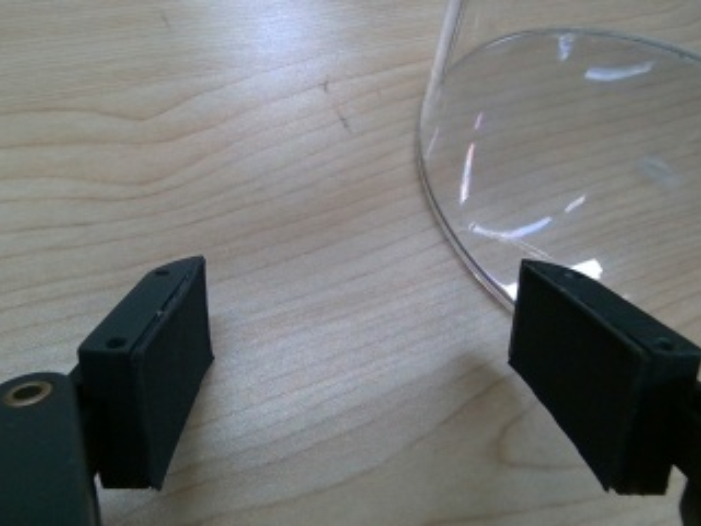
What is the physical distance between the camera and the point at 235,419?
0.325 ft

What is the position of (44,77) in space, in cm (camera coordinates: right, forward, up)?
(-9.6, 14.2, 5.8)

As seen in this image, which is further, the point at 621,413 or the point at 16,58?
the point at 16,58

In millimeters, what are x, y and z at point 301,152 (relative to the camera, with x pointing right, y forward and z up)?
(-15, 139, 32)

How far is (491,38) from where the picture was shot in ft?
0.588

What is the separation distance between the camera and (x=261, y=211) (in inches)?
5.00

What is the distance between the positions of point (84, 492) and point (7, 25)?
0.174m

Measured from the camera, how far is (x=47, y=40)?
15.0cm

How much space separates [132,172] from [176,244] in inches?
1.09

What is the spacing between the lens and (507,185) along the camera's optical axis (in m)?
0.143

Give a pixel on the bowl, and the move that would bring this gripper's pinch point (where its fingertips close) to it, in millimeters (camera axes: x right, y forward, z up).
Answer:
(610, 165), offset (78, 38, 38)

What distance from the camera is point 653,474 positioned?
69mm

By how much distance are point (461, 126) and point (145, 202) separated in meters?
0.098

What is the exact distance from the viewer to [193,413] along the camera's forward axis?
0.098 m

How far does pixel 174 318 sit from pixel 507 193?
0.104 m

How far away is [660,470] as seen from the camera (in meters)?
0.069

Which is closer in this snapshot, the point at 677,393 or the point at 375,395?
the point at 677,393
